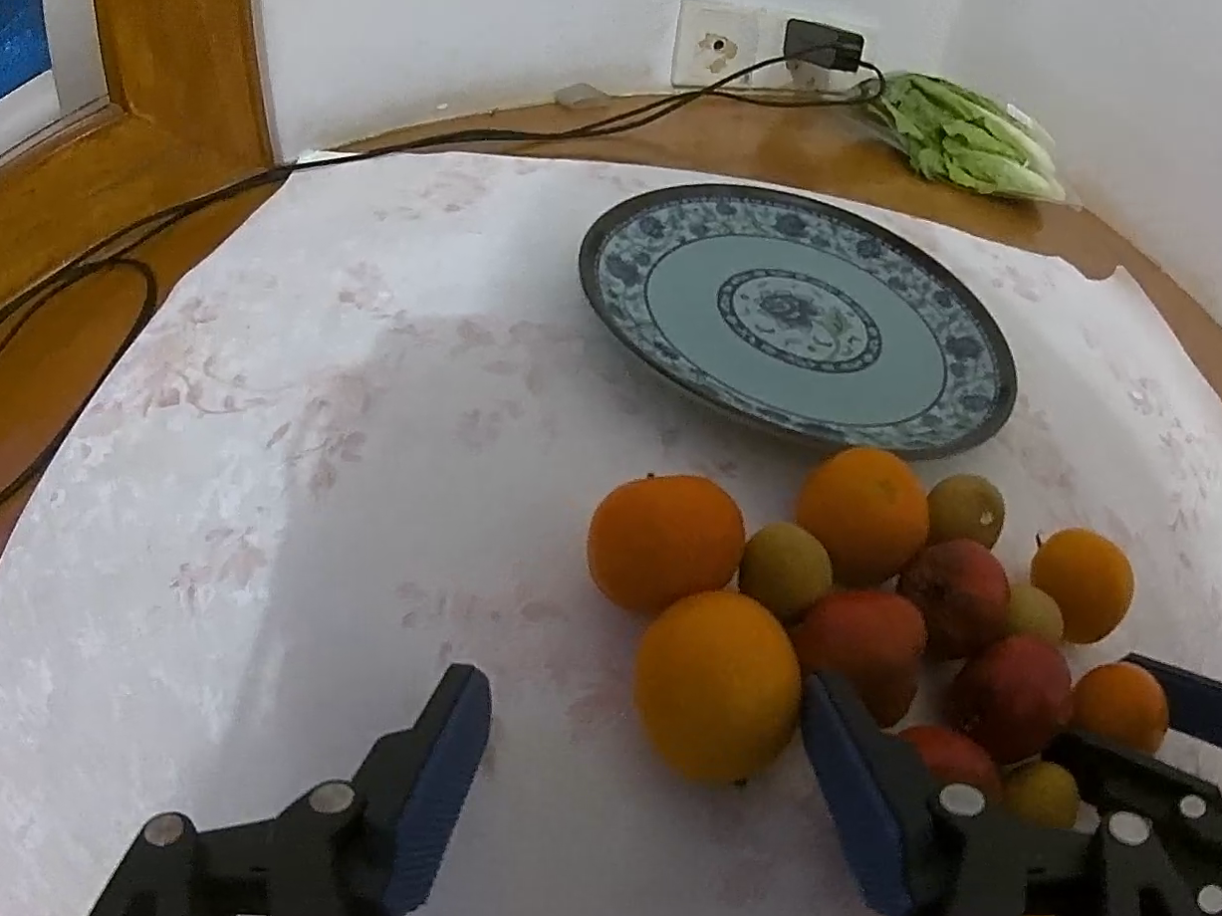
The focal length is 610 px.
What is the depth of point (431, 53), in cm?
31.6
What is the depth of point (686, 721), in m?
0.109
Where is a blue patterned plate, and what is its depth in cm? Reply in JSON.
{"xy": [775, 305], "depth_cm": 22.7}
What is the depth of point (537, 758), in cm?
12.4
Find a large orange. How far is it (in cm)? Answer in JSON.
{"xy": [664, 538], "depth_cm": 12.6}
